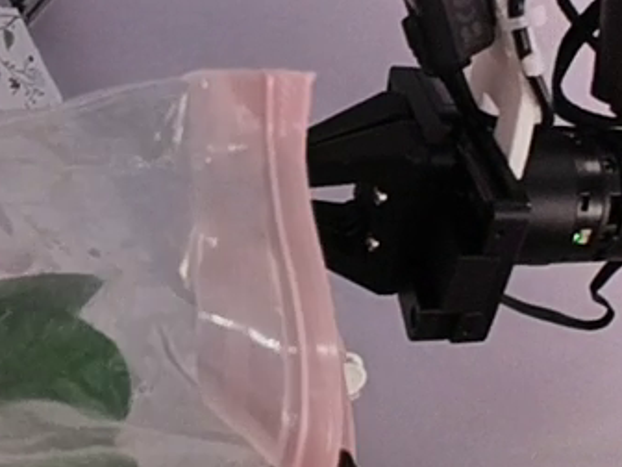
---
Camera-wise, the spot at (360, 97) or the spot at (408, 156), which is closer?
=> spot at (408, 156)
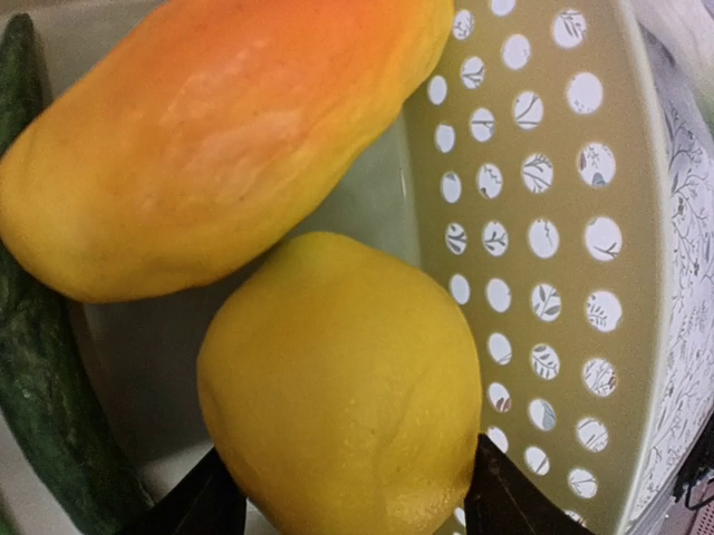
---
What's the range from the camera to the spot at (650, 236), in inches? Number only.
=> 2.2
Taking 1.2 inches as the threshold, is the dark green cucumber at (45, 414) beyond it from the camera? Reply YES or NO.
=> YES
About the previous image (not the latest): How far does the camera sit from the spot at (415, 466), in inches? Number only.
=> 25.4
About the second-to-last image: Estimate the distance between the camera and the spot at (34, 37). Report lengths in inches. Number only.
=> 26.5
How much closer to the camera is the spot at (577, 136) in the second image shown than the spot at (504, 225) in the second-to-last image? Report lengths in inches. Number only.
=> 4.8
